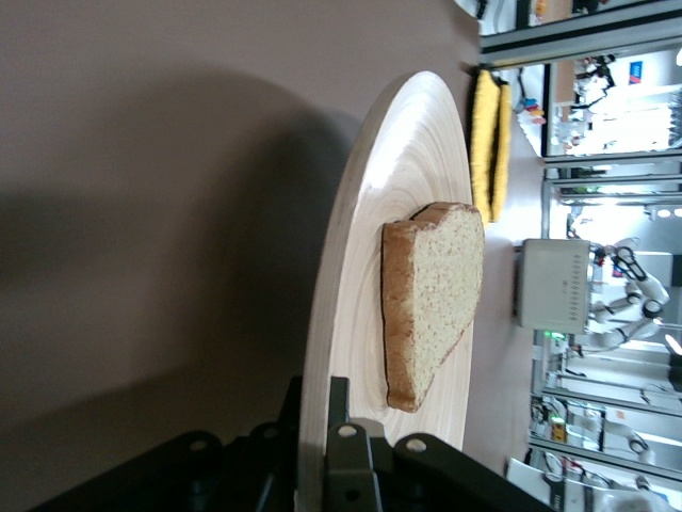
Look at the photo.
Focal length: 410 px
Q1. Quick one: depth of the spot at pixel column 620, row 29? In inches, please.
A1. I'd say 20.8in.

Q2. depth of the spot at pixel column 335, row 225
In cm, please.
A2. Looks like 12.9cm.

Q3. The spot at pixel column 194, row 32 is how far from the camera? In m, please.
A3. Maybe 0.177m.

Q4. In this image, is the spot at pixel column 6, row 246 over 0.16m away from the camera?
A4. no

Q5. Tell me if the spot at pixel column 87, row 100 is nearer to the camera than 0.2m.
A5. yes

